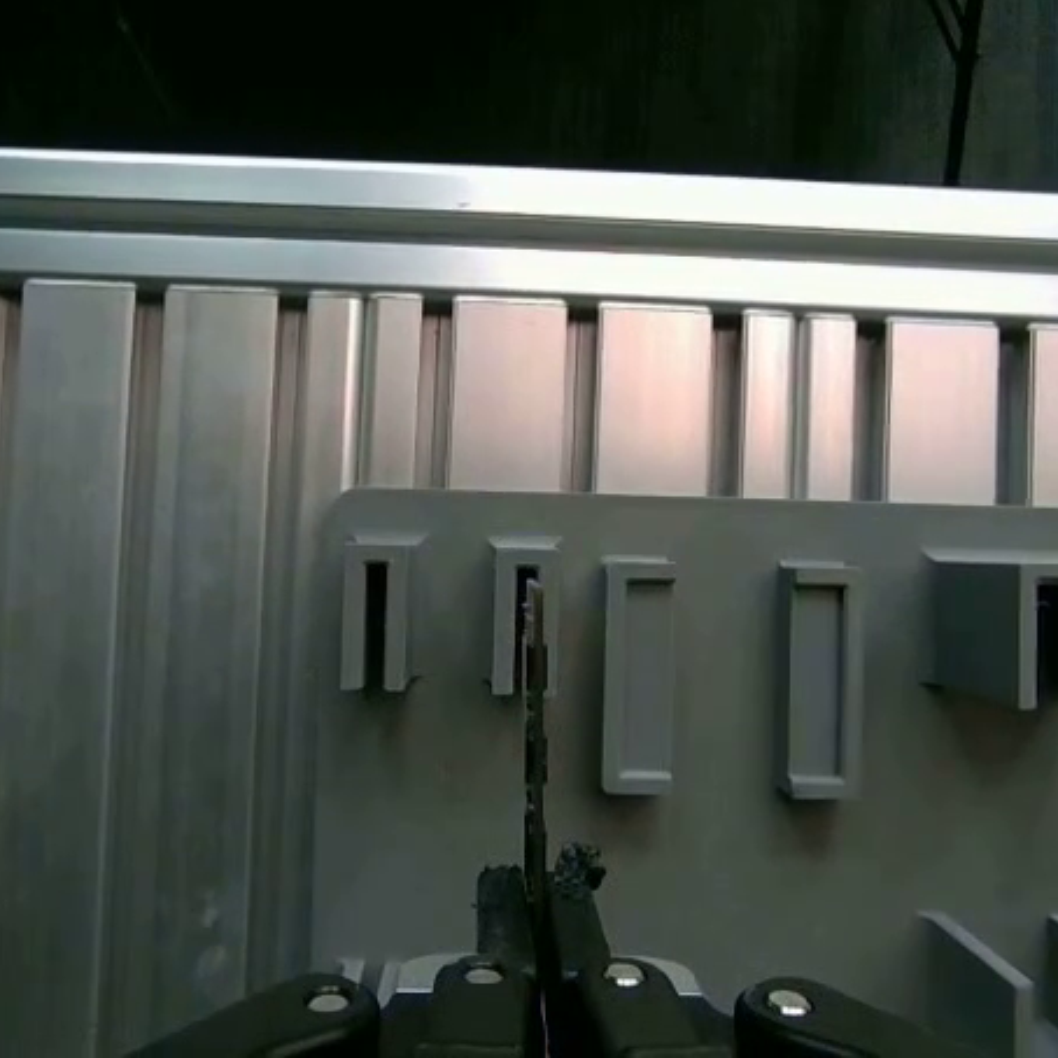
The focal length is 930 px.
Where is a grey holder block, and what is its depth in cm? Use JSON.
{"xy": [821, 674], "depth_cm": 23.4}
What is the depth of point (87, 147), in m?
1.107
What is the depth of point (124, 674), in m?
0.250
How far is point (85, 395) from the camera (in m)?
0.253
